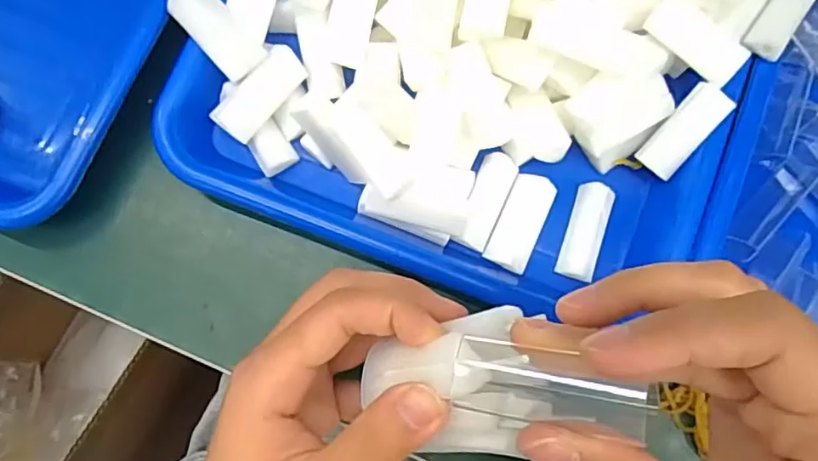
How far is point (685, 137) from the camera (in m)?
0.28
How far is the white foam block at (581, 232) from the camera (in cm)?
29.3
